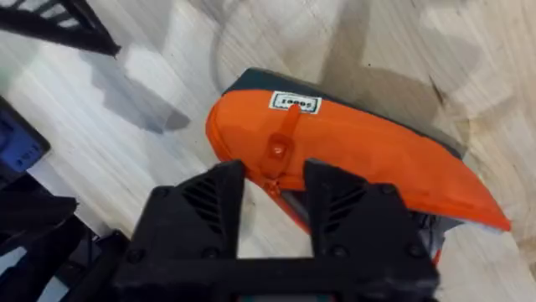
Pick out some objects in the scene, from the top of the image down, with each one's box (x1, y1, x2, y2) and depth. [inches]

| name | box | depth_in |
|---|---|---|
| orange zippered pouch | [206, 70, 510, 231] | 8.7 |
| blue and black device | [0, 96, 50, 190] | 13.9 |

